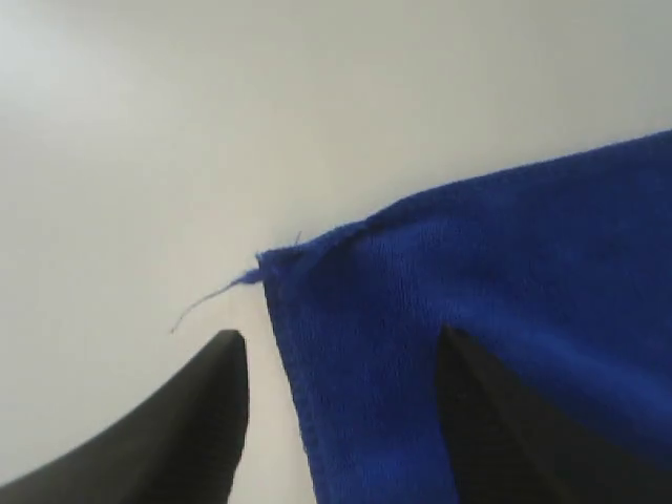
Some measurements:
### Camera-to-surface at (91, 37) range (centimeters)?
23.1

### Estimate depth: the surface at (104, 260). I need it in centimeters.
21.9

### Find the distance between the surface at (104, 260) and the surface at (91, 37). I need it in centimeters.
10.0

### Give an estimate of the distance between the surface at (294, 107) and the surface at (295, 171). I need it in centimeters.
2.7

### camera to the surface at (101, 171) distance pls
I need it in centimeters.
22.4

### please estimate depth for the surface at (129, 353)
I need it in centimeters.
21.3

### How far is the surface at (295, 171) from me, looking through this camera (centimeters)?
21.0

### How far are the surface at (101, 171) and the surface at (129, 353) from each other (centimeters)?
7.8

